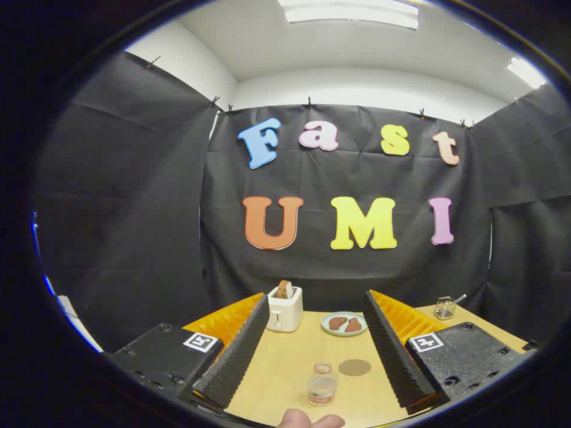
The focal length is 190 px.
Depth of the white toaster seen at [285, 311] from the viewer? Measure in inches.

24.4

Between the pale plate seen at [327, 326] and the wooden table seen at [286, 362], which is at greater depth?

pale plate

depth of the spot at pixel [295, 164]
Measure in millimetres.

1057

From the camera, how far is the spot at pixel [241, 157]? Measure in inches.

44.1

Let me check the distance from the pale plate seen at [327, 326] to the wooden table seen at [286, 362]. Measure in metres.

0.278

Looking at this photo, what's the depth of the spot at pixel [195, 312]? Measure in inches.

33.6

